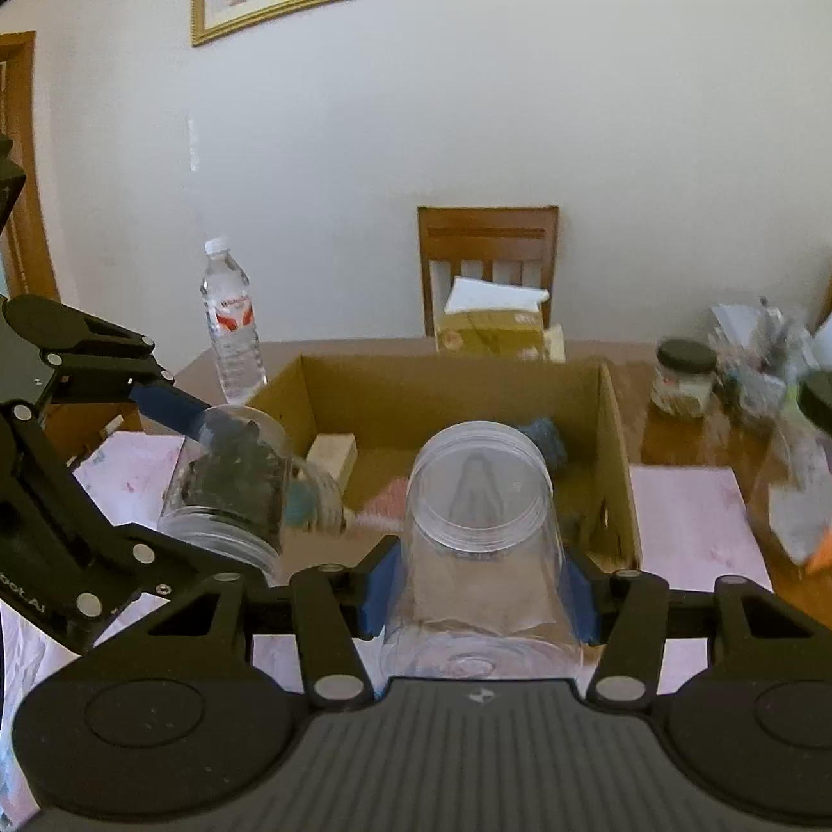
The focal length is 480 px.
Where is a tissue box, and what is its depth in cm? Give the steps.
Position in the image: (513, 333)
Edges: (437, 328), (543, 335)
Span in the image = √((543 − 437)² + (335 − 328)²) = 106 px
Physical span ≈ 12.9 cm
Depth = focal length × physical span ÷ span in the image = 480 × 12.9 ÷ 106 = 58.4 cm
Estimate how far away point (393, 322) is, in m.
1.420
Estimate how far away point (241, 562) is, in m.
0.144
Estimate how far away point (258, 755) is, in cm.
3.9
